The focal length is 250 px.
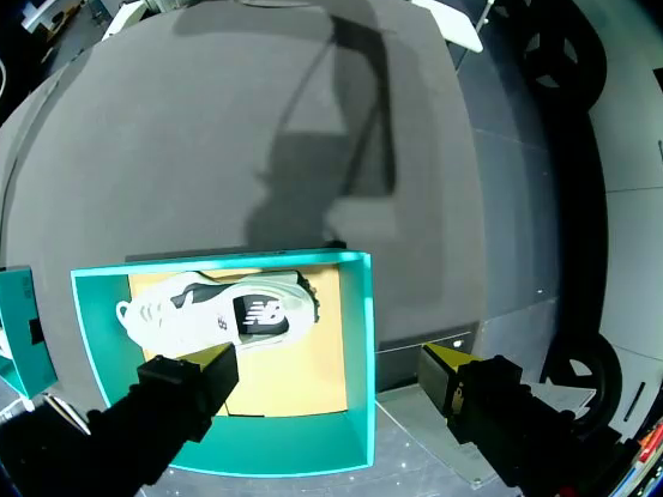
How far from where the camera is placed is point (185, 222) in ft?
1.14

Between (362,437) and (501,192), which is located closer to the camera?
(362,437)

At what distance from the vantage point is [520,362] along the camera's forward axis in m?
1.37

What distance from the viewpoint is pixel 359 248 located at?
38.5 centimetres

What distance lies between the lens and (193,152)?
0.34 metres

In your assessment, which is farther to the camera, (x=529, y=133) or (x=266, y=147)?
(x=529, y=133)

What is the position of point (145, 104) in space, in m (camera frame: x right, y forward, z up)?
(-0.352, 0.323, 0.273)

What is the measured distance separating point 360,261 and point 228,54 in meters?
0.45

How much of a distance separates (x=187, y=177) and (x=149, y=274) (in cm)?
16.7

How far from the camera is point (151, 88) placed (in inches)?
12.69

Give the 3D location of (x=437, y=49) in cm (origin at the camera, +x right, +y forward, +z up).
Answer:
(23.0, 40.0, 44.9)

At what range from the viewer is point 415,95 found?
1.292 ft

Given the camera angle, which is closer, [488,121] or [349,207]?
[349,207]

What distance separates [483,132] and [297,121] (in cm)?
144.2

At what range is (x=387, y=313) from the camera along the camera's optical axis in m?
0.39

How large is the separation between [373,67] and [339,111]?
0.425ft

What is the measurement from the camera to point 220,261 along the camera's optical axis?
22.3cm
